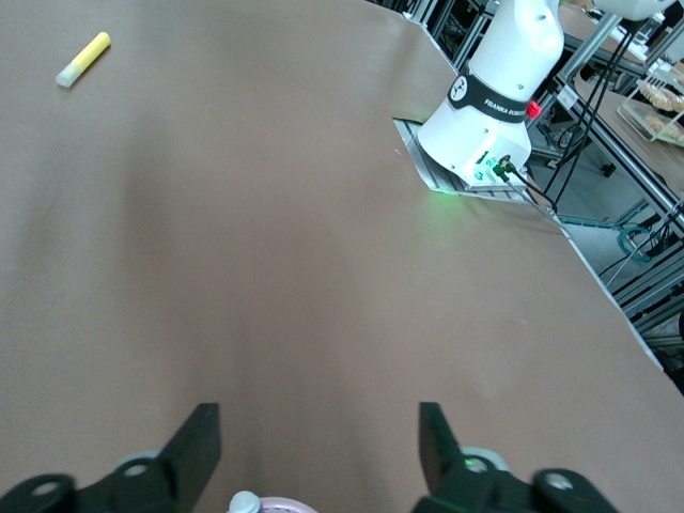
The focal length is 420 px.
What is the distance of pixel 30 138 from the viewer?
42.7cm

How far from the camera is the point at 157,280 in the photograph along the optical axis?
37.8cm

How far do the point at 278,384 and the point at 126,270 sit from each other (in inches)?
6.74

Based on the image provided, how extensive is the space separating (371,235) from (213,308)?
226mm

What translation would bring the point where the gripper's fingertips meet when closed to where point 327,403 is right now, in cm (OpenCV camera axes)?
(-0.5, 6.3, 19.9)

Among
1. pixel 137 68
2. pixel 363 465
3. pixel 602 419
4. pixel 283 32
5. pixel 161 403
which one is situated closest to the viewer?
pixel 161 403

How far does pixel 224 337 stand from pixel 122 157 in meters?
0.247

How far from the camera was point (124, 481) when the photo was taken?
104 mm

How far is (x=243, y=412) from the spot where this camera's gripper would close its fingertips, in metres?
0.192

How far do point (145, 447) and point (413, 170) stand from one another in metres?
0.529

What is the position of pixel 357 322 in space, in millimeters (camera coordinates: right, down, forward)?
(13, 64, 432)

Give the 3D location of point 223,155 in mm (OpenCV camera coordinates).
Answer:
(-153, -133, 522)

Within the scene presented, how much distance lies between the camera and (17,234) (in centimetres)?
35.6

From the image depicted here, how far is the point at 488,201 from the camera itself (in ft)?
2.279

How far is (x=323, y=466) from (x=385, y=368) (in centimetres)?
11.5

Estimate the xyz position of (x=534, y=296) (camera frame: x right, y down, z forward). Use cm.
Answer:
(26.4, 4.9, 57.5)

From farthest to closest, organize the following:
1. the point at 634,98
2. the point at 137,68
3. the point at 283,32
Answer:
the point at 634,98 → the point at 283,32 → the point at 137,68

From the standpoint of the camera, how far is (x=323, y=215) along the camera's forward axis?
0.518 metres

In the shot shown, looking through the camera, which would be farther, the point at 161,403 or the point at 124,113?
the point at 124,113

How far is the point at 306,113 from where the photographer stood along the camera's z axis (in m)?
0.656

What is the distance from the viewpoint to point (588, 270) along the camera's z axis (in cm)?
67.2

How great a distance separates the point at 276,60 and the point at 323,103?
0.131 m

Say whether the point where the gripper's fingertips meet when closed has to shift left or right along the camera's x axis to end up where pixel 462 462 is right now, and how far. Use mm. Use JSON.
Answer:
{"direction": "right", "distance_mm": 42}

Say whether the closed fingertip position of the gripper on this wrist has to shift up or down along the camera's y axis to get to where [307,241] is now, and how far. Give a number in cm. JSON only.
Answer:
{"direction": "up", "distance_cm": 8.6}

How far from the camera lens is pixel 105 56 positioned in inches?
22.03

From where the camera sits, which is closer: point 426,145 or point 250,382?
point 250,382

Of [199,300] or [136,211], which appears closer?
[199,300]
